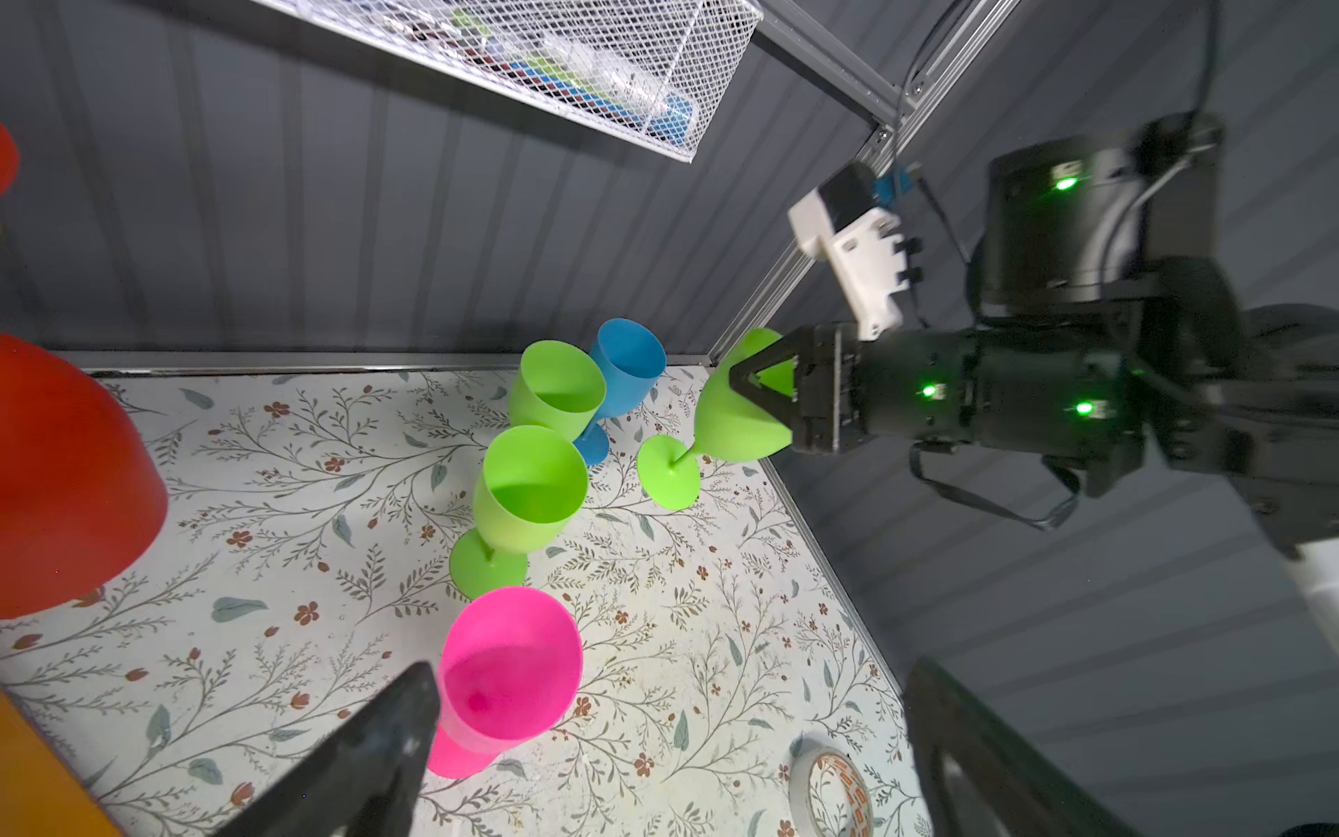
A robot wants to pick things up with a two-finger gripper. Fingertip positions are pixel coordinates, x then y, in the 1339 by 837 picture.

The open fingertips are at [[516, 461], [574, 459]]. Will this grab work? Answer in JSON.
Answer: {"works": false, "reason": "finger_hits_object"}

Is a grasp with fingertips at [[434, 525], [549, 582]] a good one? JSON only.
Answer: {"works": false, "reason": "slips"}

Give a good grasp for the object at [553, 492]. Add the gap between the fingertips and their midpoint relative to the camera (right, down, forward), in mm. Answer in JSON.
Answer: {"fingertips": [[474, 469], [574, 525]], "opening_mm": 90, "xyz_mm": [-118, 59, 380]}

